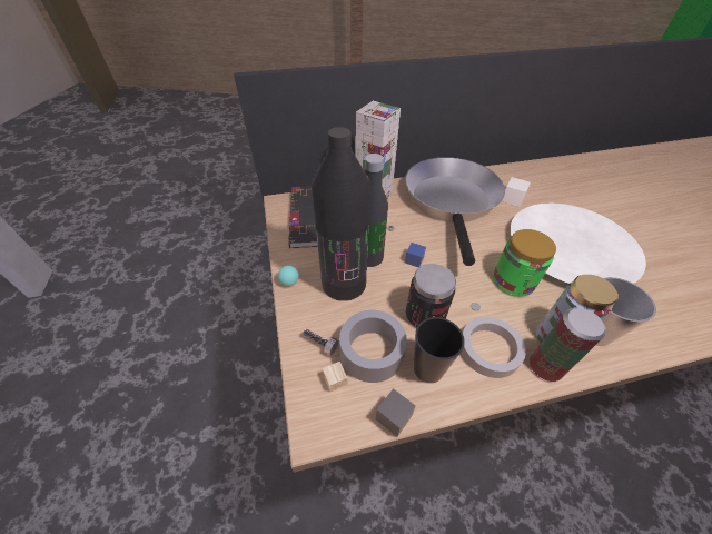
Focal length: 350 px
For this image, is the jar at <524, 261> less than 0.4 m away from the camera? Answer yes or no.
No
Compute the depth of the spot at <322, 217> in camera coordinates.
Roughly 0.518 m
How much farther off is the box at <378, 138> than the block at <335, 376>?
Roughly 0.185 m
